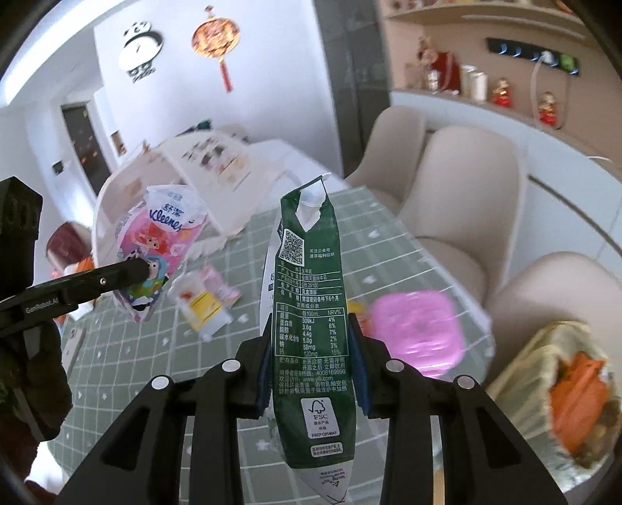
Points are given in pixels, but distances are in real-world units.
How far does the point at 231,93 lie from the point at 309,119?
0.698m

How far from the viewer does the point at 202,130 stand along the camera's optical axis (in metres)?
0.884

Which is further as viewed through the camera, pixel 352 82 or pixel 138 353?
pixel 352 82

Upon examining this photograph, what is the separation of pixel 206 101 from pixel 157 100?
0.421 meters

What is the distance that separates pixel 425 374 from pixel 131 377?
0.413 m

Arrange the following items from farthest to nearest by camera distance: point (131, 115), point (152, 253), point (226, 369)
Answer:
point (131, 115)
point (152, 253)
point (226, 369)

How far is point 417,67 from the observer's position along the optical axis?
0.902 metres

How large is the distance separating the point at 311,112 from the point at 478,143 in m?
1.580

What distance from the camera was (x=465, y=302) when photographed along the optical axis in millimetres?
289

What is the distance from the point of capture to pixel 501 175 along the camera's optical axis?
549 millimetres

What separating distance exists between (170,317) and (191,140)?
460 mm

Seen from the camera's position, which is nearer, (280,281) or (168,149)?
(280,281)

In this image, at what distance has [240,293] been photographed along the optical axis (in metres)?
0.376

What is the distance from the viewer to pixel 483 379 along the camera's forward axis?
8.17 inches

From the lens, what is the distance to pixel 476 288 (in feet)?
2.208

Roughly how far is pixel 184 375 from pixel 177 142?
552mm

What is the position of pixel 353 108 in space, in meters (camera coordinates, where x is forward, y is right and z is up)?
(1.494, 0.308, 1.117)

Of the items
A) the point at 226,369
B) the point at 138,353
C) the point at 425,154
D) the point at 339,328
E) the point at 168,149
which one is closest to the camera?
the point at 226,369

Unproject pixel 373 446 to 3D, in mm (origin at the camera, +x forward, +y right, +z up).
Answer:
(188, 64, -191)

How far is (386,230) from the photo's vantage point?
43.1 cm

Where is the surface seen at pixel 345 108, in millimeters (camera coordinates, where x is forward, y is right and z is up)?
(1599, 265, 1190)

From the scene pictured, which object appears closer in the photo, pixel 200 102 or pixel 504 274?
pixel 504 274

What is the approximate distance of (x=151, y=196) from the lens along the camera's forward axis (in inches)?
6.02
